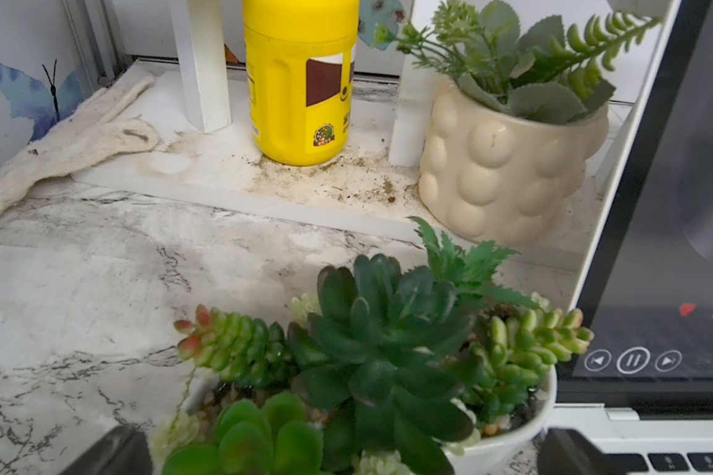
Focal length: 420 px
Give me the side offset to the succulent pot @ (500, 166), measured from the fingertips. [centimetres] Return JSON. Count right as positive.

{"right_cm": 8.5}

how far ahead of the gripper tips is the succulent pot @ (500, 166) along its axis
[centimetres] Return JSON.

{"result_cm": 14.9}

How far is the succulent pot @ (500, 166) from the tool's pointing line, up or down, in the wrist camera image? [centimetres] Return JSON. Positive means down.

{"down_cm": -0.6}

